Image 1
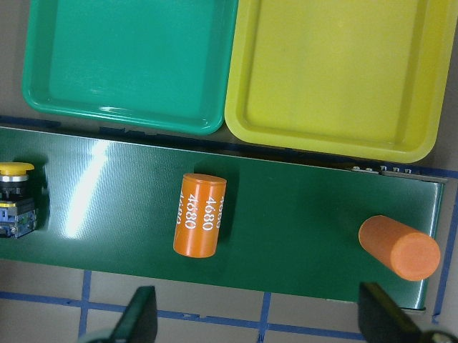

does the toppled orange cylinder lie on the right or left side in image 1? Right.
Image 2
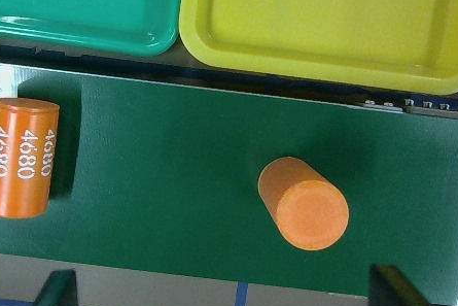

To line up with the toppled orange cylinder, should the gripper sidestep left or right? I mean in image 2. Right.
